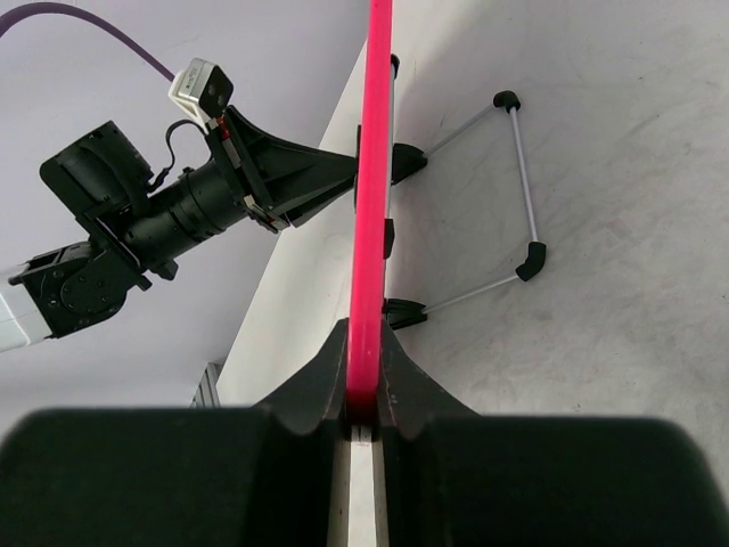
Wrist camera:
Input: Could you check if the spot at (x=283, y=113) is closer to the camera than 30 cm?
Output: No.
Input: Could you check if the spot at (x=374, y=305) is closer to the camera than 22 cm?
Output: Yes.
Input: Could you check if the spot at (x=562, y=448) is closer to the camera than 7.7 cm?
Output: Yes.
